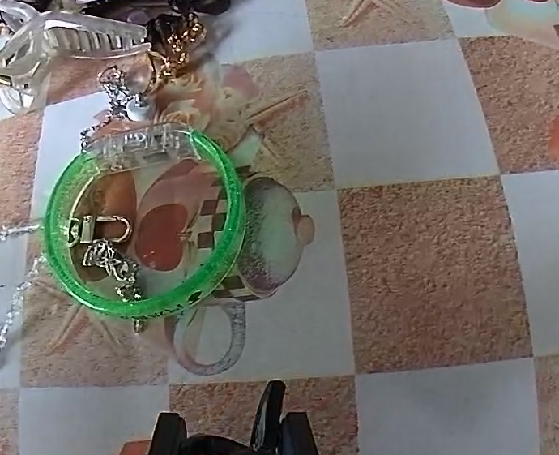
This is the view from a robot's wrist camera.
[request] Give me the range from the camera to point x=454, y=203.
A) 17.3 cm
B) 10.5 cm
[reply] A) 17.3 cm
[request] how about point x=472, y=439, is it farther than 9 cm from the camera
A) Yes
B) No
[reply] A) Yes
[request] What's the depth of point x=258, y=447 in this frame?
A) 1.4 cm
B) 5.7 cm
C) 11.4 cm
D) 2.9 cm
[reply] C) 11.4 cm
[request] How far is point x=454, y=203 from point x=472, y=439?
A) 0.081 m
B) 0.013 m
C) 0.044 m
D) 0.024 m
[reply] A) 0.081 m
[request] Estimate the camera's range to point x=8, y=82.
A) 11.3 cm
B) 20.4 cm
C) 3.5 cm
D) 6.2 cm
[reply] B) 20.4 cm
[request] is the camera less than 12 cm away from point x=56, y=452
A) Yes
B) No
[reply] B) No
